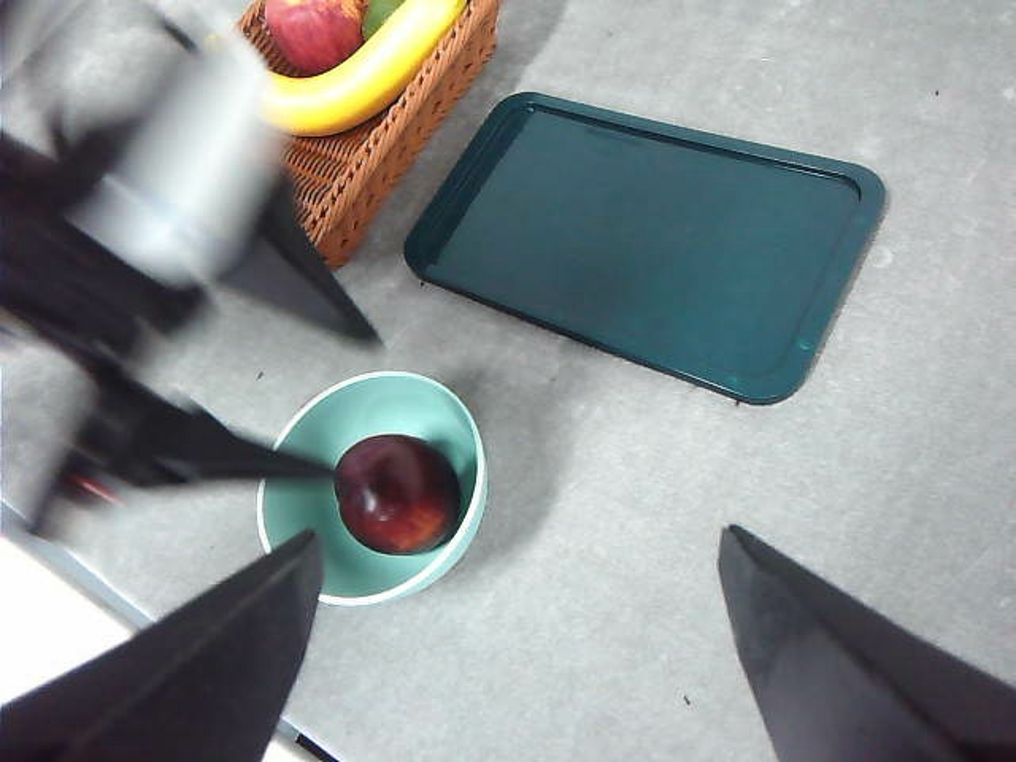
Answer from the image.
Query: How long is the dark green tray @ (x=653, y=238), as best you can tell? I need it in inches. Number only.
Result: 10.6
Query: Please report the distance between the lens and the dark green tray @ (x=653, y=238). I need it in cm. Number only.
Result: 43.9
